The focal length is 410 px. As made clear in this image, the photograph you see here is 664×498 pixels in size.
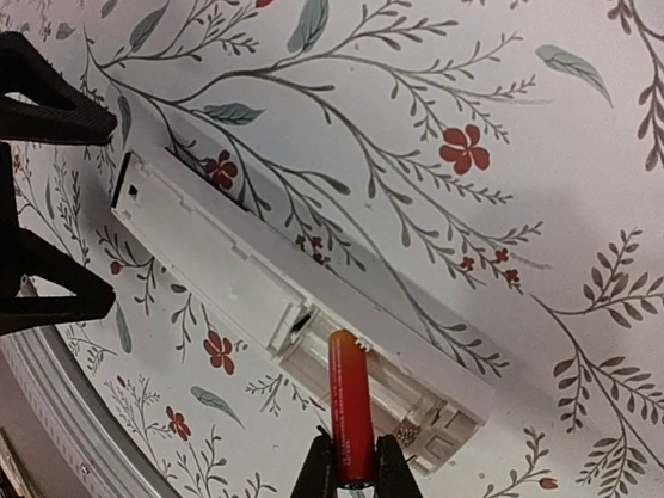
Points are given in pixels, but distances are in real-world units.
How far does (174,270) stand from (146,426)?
13.1cm

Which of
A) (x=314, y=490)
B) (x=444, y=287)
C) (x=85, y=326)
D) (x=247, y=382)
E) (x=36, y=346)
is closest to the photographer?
(x=314, y=490)

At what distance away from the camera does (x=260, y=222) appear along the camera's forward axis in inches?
5.27

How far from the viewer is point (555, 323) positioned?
10.0 centimetres

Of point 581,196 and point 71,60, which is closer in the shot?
point 581,196

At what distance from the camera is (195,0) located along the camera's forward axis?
0.143 metres

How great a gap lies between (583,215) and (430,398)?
0.065 metres

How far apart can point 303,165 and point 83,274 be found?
0.384 feet

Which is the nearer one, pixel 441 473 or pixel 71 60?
pixel 441 473

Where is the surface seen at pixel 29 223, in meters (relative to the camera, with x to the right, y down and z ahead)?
(-0.225, -0.017, 0.245)

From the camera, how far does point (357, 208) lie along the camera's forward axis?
123mm

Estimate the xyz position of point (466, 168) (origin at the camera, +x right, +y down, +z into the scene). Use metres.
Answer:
(0.037, -0.022, 0.106)

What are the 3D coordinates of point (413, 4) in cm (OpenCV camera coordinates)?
(2.4, -7.3, 10.5)

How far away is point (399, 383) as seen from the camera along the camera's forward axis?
109mm

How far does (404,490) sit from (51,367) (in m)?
0.312

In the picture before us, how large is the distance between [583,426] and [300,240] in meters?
0.109

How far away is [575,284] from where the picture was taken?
3.81 inches

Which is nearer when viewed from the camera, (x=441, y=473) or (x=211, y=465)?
(x=441, y=473)

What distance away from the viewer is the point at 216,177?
0.148 metres

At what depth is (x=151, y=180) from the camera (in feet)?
0.435

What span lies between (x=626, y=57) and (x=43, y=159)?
306 millimetres

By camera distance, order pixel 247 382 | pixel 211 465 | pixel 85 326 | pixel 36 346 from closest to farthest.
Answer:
pixel 247 382
pixel 211 465
pixel 85 326
pixel 36 346

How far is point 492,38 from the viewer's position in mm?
97
